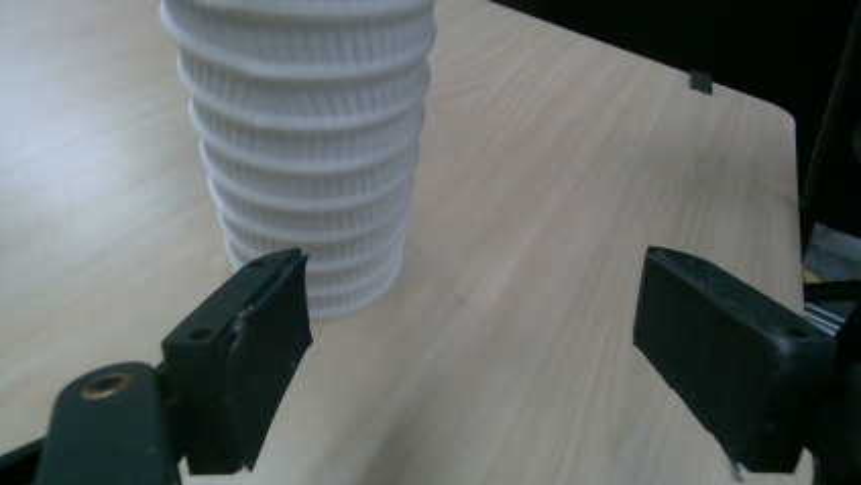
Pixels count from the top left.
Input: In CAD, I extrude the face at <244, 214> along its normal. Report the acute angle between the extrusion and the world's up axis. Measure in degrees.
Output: Approximately 89°.
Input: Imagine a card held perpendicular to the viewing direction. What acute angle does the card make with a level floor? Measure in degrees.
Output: Approximately 44°.
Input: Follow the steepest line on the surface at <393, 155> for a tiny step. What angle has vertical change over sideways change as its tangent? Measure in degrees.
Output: Approximately 90°.
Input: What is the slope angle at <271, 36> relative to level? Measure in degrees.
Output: Approximately 88°.
